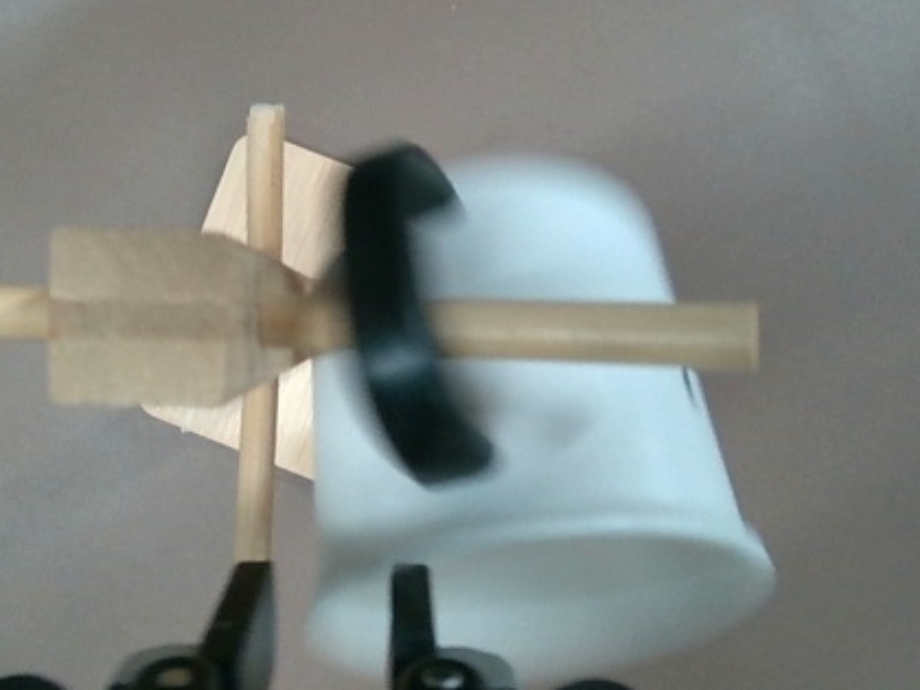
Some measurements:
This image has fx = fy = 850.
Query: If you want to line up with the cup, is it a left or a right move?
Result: right
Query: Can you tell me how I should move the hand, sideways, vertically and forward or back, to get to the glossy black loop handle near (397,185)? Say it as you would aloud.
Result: right thirteen millimetres, up eighty-six millimetres, back seventeen millimetres
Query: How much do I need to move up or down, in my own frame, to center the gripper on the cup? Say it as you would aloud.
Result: up four millimetres
